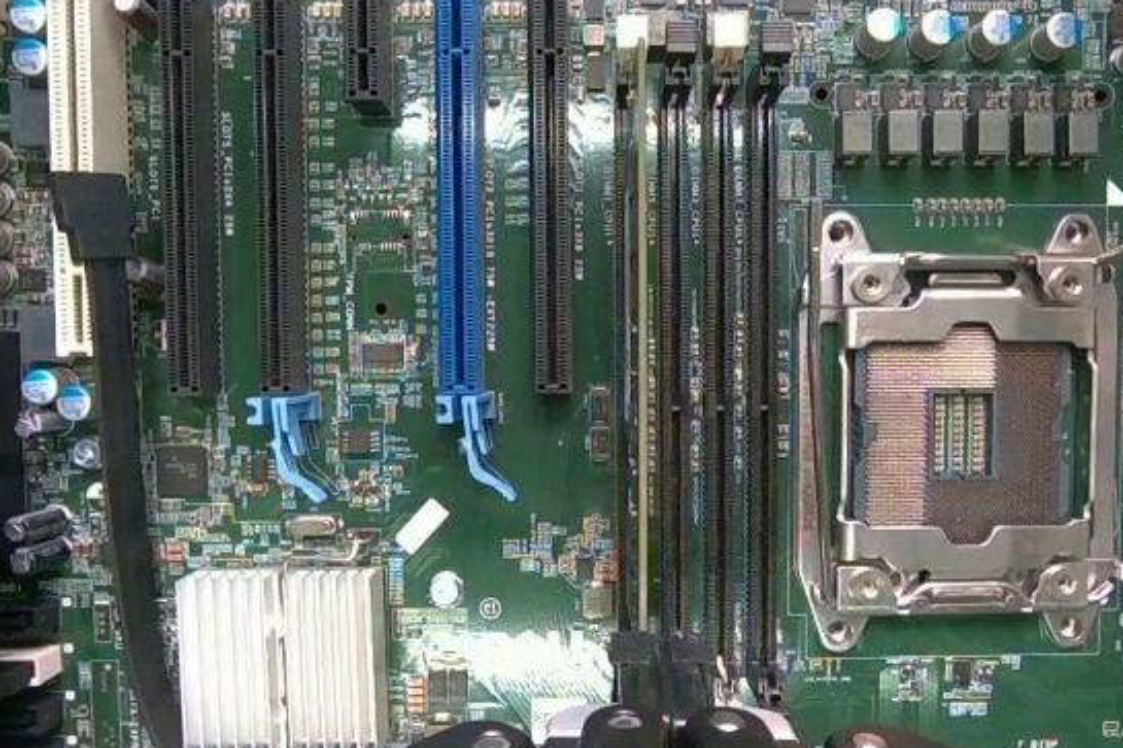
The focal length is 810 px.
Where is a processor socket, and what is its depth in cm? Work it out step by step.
Position in the image: (959, 433)
Opposite edges: (955, 256), (961, 612)
Span in pixels = √((961 − 955)² + (612 − 256)²) = 356 px
Physical span ≈ 8.3 cm
Depth = focal length × physical span / span in pixels = 810 × 8.3 / 356 = 18.9 cm
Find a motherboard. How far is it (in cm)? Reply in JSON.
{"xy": [477, 283], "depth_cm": 18.4}
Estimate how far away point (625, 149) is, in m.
0.187
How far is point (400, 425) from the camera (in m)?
0.190
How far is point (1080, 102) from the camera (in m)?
0.190
